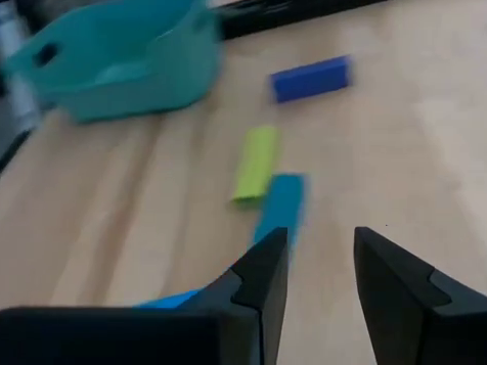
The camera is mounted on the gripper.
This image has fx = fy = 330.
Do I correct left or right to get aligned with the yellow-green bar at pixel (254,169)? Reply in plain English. Pretty sure it's left.
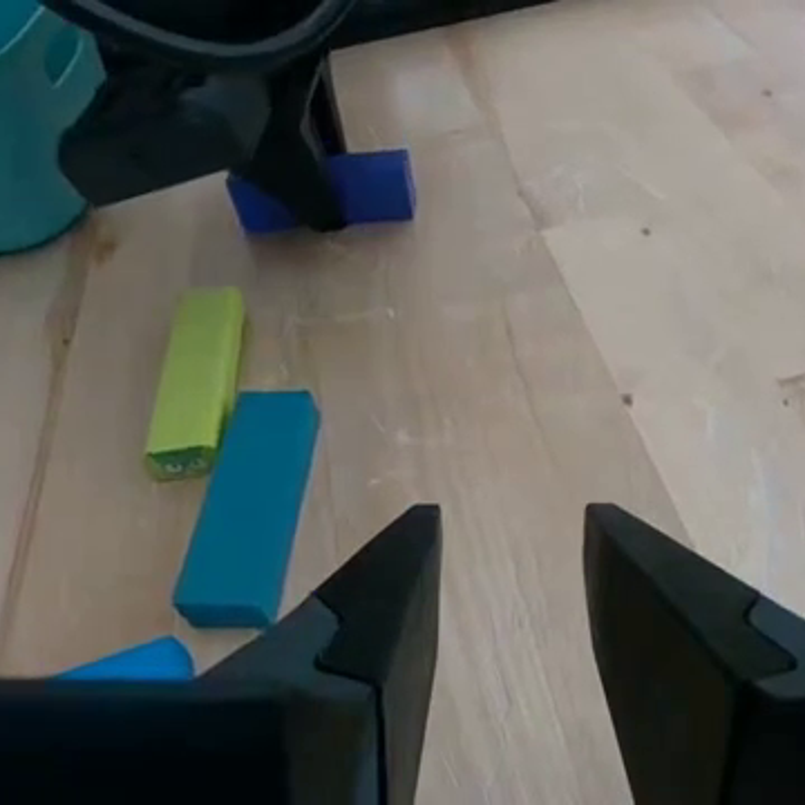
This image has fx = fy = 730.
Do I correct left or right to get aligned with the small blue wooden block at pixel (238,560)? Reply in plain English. Pretty sure it's left.
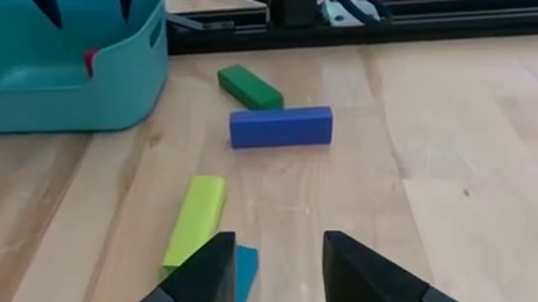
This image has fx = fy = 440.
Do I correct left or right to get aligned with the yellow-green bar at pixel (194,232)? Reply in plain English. Pretty sure it's left.
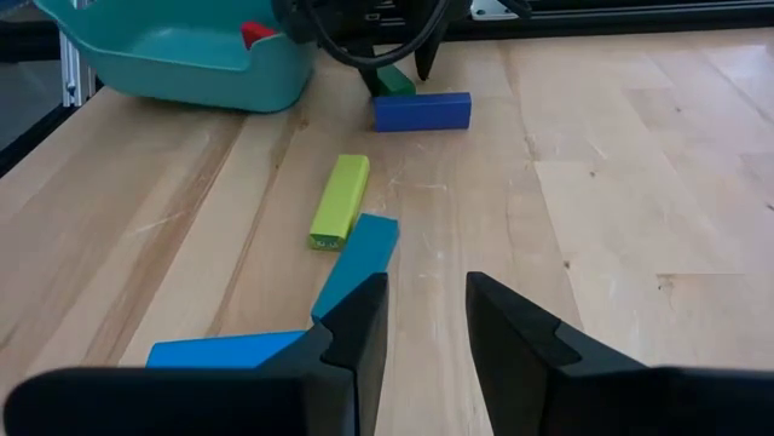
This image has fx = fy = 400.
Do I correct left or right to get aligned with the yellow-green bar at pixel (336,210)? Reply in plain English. Pretty sure it's left.
